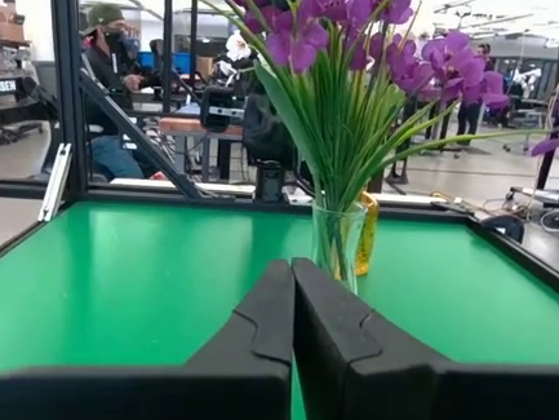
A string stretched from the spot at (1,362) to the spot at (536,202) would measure 433.4 cm.
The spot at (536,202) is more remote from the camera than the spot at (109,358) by 351.5 cm.
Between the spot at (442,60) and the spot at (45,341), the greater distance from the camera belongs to the spot at (45,341).
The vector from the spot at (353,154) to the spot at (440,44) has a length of 8.9 cm.
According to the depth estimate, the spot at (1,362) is 33.9 cm from the camera.
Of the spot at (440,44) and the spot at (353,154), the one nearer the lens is the spot at (440,44).
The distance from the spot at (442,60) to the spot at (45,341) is 39.5 cm.
